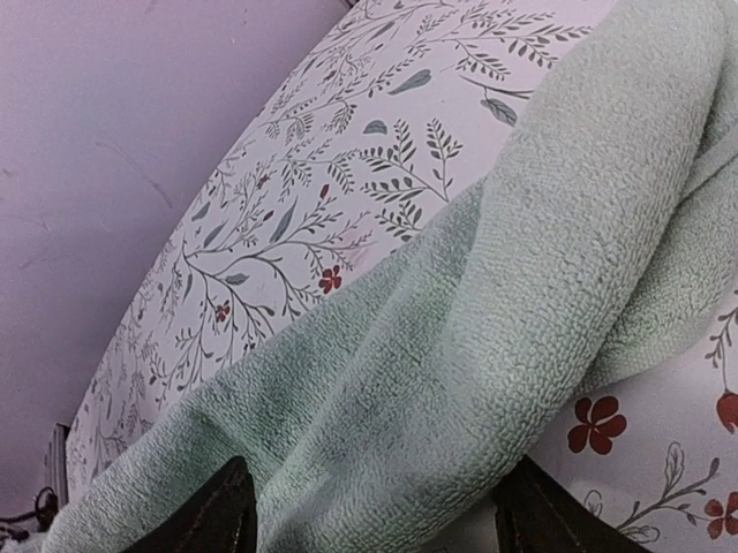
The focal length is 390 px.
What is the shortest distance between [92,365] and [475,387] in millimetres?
529

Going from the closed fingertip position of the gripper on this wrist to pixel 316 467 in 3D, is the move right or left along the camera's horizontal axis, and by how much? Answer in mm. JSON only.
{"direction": "left", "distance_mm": 20}

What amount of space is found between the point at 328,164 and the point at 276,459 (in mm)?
169

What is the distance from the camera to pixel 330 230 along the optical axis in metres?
0.199

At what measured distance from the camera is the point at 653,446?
7.6 centimetres

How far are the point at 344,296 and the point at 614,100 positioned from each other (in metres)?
0.118

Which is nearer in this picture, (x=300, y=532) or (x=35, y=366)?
(x=300, y=532)

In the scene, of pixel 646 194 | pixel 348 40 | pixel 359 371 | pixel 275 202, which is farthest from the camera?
pixel 348 40

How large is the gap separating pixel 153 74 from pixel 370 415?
0.435m

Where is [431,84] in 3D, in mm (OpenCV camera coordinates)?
(35, -109, 207)

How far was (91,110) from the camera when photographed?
0.330 metres

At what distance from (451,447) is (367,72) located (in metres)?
0.266

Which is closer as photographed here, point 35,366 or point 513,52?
point 513,52

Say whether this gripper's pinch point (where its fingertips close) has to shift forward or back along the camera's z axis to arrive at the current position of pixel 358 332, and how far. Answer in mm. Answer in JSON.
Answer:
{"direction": "forward", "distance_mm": 51}

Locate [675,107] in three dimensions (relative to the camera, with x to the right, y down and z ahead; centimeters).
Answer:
(8.4, -4.6, 7.9)

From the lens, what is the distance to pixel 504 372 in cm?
8.1

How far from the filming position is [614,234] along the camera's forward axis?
79 millimetres

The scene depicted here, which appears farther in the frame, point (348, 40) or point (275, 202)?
point (348, 40)

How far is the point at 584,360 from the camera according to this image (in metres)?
0.078

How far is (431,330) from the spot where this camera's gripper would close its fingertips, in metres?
0.049

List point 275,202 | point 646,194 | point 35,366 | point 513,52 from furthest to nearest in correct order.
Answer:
point 35,366, point 275,202, point 513,52, point 646,194

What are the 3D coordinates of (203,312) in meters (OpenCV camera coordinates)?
(-0.112, 0.026, 0.246)

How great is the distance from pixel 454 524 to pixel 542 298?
72 millimetres

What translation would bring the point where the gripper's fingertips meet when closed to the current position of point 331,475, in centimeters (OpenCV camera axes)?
(-1.4, 1.1, 2.0)

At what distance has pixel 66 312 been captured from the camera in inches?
15.19

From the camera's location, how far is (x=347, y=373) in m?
0.133

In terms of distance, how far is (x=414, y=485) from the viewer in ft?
0.283
